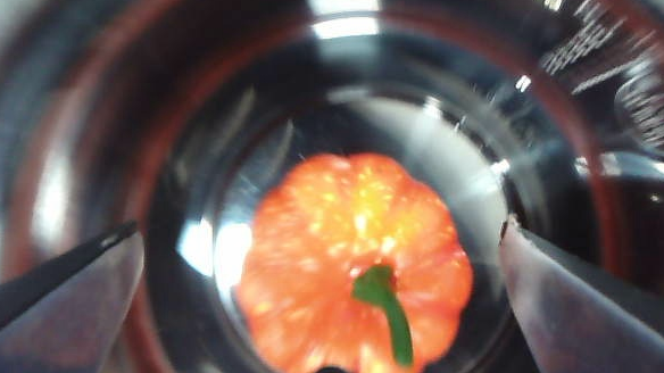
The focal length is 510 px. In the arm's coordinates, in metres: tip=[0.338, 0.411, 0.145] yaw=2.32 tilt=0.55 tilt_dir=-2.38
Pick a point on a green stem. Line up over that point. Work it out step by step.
Green stem: pixel (373, 284)
Spot straight below the gripper: (322, 233)
Gap right in the picture ≈ 0.015 m
Gap up in the picture ≈ -0.014 m
Picture right, in the arm's axes = (cos(yaw), sin(yaw)) = (cos(2.32), sin(2.32)) = (-0.681, 0.732)
Picture up, in the arm's axes = (-sin(yaw), cos(yaw)) = (-0.732, -0.681)
Move = gap right × picture right + gap up × picture up = 0.015 × (-0.681, 0.732) + (-0.014) × (-0.732, -0.681) = (0.000, 0.021) m
New position = tip + move = (0.338, 0.411) + (0.000, 0.021) = (0.338, 0.432) m
Distance to move = √(0.000² + 0.021²) = 0.021 m
Lined up before the move (within 0.02 m)? 0.021 ≥ 0.02, so no
